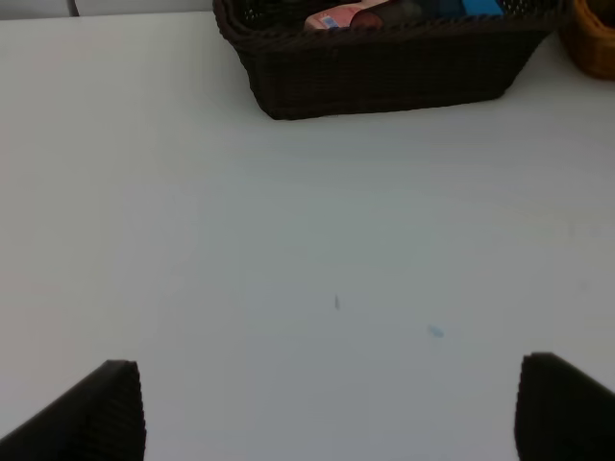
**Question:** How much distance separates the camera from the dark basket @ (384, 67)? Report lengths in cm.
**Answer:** 49 centimetres

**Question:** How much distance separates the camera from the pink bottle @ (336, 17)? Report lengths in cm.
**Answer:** 58 centimetres

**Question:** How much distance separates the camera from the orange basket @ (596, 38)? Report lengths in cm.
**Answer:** 54 centimetres

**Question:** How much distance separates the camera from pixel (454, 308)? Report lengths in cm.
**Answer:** 42 centimetres

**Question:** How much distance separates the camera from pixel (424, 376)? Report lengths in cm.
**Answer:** 39 centimetres

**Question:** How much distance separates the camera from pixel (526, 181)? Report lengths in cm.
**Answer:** 49 centimetres

